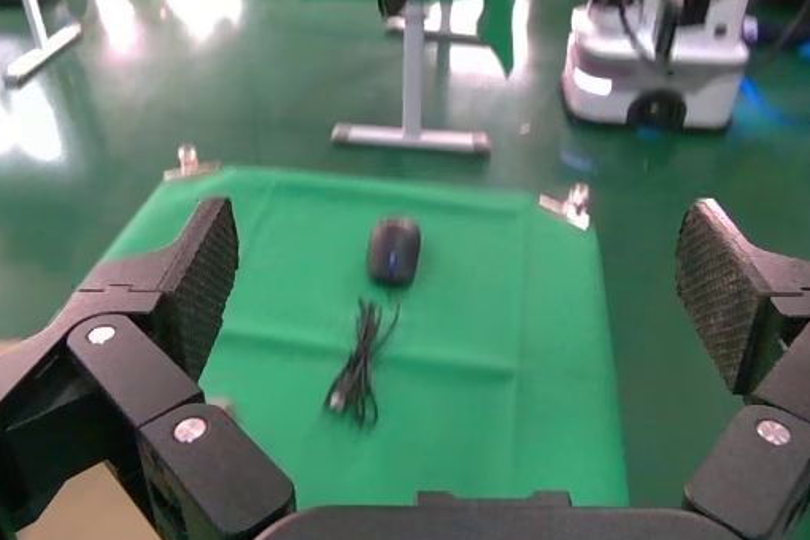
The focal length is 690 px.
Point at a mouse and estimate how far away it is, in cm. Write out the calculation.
Position in the image: (394, 248)
Edges: (389, 286), (399, 217)
Apparent span = √((399 − 389)² + (286 − 217)²) = 70 px
True span ≈ 8.4 cm
Depth = focal length × true span ÷ apparent span = 690 × 8.4 ÷ 70 = 82.8 cm
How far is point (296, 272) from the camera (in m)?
0.794
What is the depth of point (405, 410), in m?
0.646
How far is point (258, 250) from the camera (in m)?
0.826
